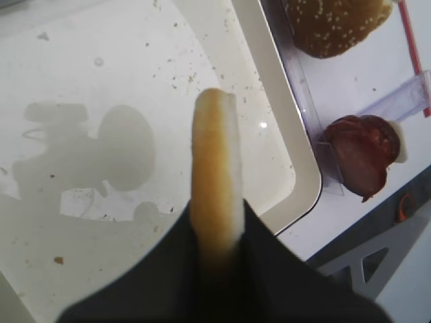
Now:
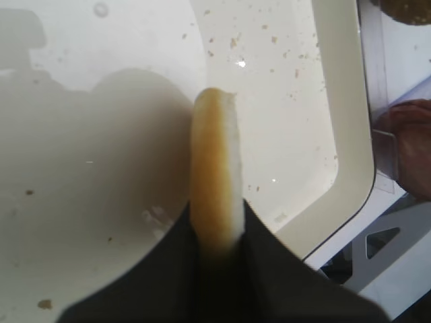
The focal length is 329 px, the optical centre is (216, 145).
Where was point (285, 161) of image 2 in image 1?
[243, 166]
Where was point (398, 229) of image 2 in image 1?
[386, 249]
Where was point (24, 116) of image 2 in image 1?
[50, 125]
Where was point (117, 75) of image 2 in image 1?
[109, 100]
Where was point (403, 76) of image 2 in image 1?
[347, 103]
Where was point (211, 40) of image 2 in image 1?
[173, 78]
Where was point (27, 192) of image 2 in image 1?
[49, 175]
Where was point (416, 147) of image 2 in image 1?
[345, 150]
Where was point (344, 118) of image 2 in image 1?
[289, 133]
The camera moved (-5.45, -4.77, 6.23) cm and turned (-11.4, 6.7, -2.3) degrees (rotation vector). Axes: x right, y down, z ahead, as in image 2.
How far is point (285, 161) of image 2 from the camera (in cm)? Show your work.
Match in image 1: (243, 166)
Lens distortion: small
With the camera's turn undone = (243, 166) rotated by (11.4, -6.7, 2.3) degrees = (205, 101)
Disparity in x = 205 - 285 = -80 px
Pixels from centre = 205 - 216 = -11 px
Depth = (focal length · move right - pixels from centre · move ahead) / disparity = (329 · (-5.45) - (-11) · 6.23) / (-80) = (-1793.05 - (-68.53)) / (-80) = -1724.52 / (-80) = 21.6 cm
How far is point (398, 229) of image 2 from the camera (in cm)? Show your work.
Match in image 1: (386, 249)
Lens distortion: small
With the camera's turn undone = (386, 249) rotated by (11.4, -6.7, 2.3) degrees = (331, 182)
Disparity in x = 331 - 398 = -67 px
Pixels from centre = 331 - 216 = 115 px
Depth = (focal length · move right - pixels from centre · move ahead) / disparity = (329 · (-5.45) - 115 · 6.23) / (-67) = (-1793.05 - 716.45) / (-67) = -2509.5 / (-67) = 37.5 cm
